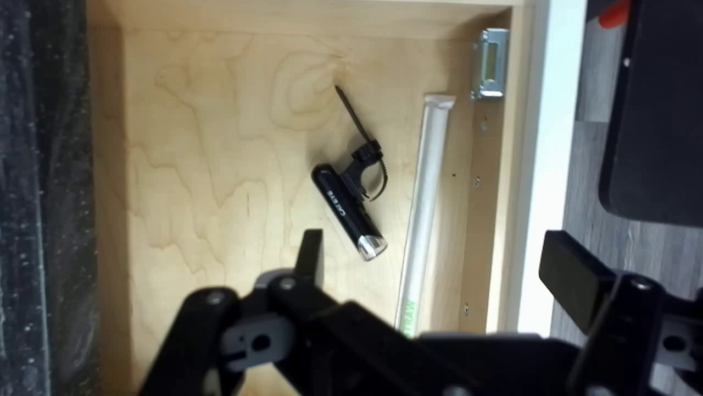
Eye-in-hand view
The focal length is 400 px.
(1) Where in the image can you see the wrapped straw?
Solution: (425,214)
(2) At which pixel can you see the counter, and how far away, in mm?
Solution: (57,192), 213 mm
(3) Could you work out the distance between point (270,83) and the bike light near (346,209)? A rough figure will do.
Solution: A string stretched from point (270,83) to the bike light near (346,209) would measure 128 mm.
